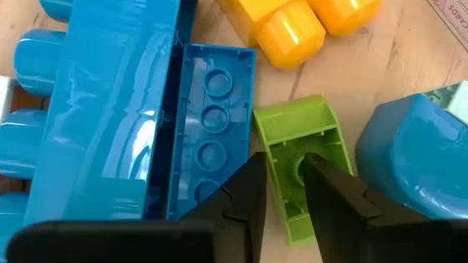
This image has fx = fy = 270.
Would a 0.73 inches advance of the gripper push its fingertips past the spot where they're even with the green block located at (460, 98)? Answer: yes
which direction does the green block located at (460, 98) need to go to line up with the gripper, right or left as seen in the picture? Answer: left
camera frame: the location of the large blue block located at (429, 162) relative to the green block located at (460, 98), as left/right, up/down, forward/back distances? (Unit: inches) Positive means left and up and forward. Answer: +0.6, -1.0, -0.2
